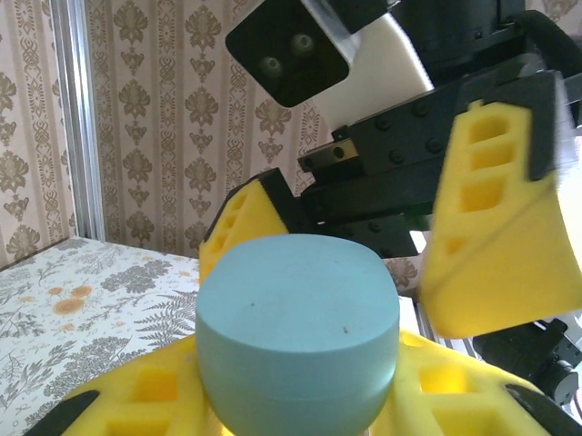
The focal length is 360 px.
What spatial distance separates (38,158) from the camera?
65.7 cm

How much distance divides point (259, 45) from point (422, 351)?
0.394 ft

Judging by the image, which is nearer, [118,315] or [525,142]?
[525,142]

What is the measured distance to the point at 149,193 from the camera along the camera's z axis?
0.754 m

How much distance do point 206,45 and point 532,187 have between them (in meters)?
0.673

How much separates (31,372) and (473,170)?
51.4cm

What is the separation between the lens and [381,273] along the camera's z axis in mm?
79

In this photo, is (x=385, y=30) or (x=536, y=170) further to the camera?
(x=385, y=30)

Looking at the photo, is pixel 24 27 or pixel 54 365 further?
pixel 24 27

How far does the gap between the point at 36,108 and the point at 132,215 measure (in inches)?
10.46

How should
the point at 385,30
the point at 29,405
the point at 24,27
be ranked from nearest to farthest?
the point at 385,30
the point at 29,405
the point at 24,27

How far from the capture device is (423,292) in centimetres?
7.6

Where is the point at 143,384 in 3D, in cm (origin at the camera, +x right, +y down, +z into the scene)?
(-2.9, 3.2, 6.8)

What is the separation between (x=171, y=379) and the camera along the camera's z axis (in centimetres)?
6.9

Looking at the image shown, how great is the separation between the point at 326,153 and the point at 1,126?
0.656m

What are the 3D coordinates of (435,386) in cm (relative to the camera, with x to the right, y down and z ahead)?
(2.8, 3.3, 6.9)

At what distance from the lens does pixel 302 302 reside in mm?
64

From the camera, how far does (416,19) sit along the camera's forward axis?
0.580ft

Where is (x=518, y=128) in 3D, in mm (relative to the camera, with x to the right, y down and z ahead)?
(55, -22, 87)

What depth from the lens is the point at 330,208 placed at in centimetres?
18.0

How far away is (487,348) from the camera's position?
36.7cm

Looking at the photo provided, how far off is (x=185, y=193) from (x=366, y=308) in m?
0.718

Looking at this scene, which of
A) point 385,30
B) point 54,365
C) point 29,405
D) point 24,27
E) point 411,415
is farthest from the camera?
point 24,27
